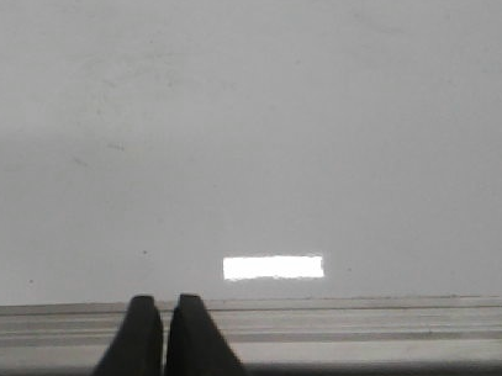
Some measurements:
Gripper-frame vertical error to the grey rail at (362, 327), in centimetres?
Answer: The up/down offset of the grey rail at (362, 327) from the tool axis, in the gripper's frame, is 3.5 cm down.
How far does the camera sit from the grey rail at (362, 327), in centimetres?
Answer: The photo places the grey rail at (362, 327) at a depth of 17.9 cm.
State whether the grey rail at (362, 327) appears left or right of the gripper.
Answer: Measured against the claw, the grey rail at (362, 327) lies right.
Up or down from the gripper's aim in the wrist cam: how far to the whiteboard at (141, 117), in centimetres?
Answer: In the gripper's frame, the whiteboard at (141, 117) sits relative to its pointing line, up or down, at 2.0 cm up.
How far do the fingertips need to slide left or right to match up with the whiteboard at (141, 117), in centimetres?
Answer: The TCP must translate sideways to align with the whiteboard at (141, 117), by 0.6 cm to the left.
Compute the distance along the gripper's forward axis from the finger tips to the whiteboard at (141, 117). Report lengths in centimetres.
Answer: The forward offset of the whiteboard at (141, 117) from the gripper's fingertips along the gripper's axis is 8.3 cm.
